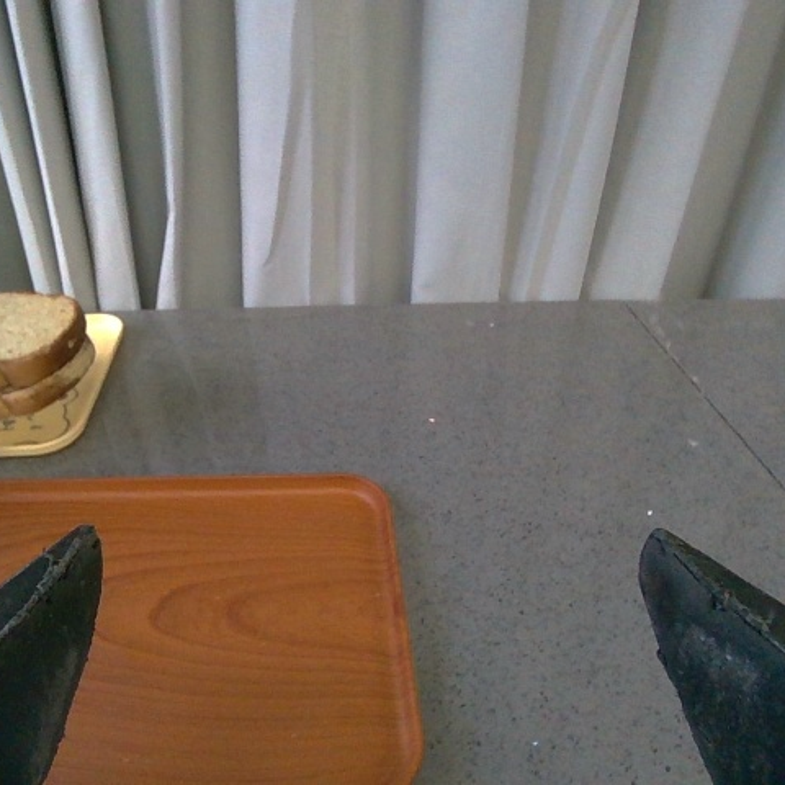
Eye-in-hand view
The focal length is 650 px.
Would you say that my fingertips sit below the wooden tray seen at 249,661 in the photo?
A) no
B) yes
A

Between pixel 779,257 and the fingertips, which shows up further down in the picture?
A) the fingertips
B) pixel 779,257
A

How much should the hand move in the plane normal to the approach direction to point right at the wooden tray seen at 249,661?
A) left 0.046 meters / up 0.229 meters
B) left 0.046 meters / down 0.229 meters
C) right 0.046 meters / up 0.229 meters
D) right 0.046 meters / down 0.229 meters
B

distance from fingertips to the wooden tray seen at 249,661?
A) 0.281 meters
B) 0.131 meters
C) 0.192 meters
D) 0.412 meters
A

